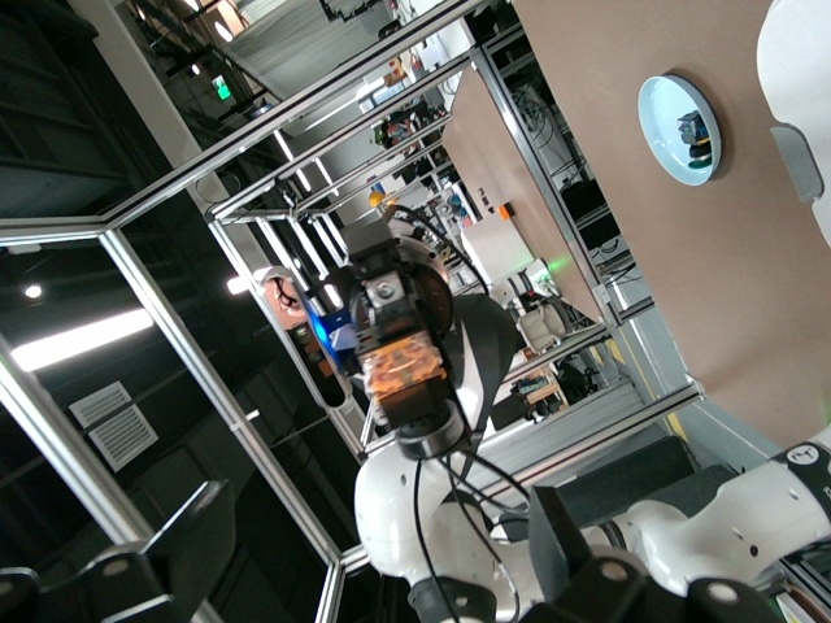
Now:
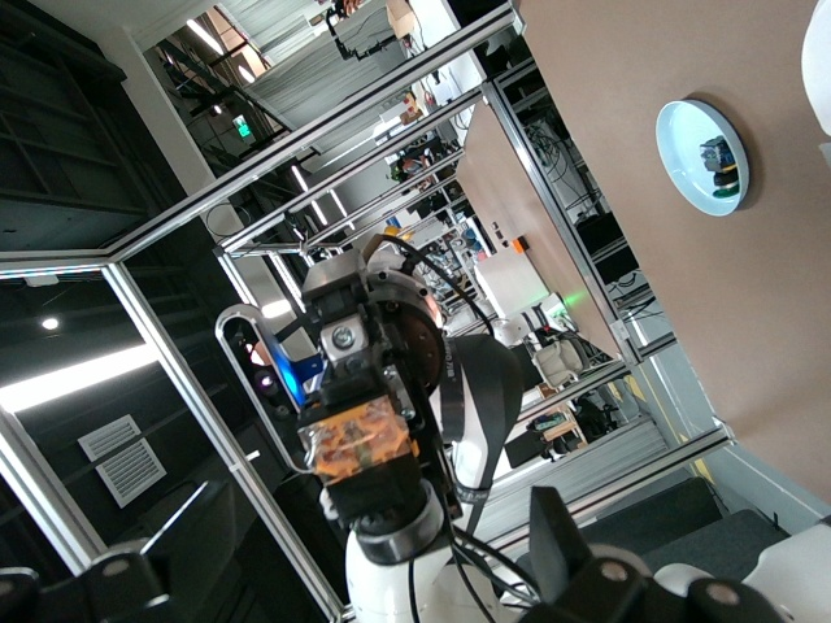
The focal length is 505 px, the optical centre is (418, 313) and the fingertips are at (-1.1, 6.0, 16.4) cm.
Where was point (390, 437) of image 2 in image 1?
[426, 363]
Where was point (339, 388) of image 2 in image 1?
[387, 326]
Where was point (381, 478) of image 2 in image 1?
[419, 393]
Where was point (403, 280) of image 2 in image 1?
[414, 245]
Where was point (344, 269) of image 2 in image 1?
[379, 235]
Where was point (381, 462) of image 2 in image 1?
[419, 381]
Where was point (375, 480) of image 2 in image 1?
[415, 395]
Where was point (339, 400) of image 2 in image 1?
[388, 335]
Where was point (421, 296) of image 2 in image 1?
[430, 259]
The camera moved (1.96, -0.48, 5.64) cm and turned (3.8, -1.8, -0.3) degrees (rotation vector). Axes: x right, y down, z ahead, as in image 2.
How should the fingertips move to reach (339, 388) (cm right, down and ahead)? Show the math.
In image 1: (387, 326)
Lens distortion: small
Corrected for the turn = (387, 326) rotated by (-3.8, 1.8, 0.3) degrees = (403, 359)
Shift in x = 403 - 339 = 64 px
Pixels from centre = 403 - 418 = -15 px
Depth = (focal length * move right - pixels from centre * move ahead) / shift = (505 * 1.96 - (-15) * 5.64) / 64 = (989.8 - (-84.6)) / 64 = 1074.4 / 64 = 16.8 cm
Right of the camera = (x - centre x) * depth / focal length = (339 - 418) * 16.8 / 505 = -2.6 cm
Down from the camera = (y - centre y) * depth / focal length = (388 - 313) * 16.8 / 505 = 2.5 cm
From the fingertips = (right, down, depth) - fingertips = (-2.6, 2.5, 16.8) - (-1.1, 6.0, 16.4) = (-1.5, -3.5, 0.4) cm
Would the fingertips close on that exact spot? no
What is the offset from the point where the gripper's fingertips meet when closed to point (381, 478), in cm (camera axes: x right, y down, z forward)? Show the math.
In image 1: (419, 393)
Lens distortion: small
Corrected for the turn = (419, 393) rotated by (-3.8, 1.8, 0.3) degrees = (434, 428)
Shift in x = 434 - 381 = 53 px
Pixels from centre = 434 - 418 = 16 px
Depth = (focal length * move right - pixels from centre * move ahead) / shift = (505 * 1.96 - 16 * 5.64) / 53 = (989.8 - 90.24) / 53 = 899.56 / 53 = 17.0 cm
Right of the camera = (x - centre x) * depth / focal length = (381 - 418) * 17.0 / 505 = -1.2 cm
Down from the camera = (y - centre y) * depth / focal length = (478 - 313) * 17.0 / 505 = 5.6 cm
From the fingertips = (right, down, depth) - fingertips = (-1.2, 5.6, 17.0) - (-1.1, 6.0, 16.4) = (-0.1, -0.4, 0.6) cm
Would the fingertips close on that exact spot? maybe
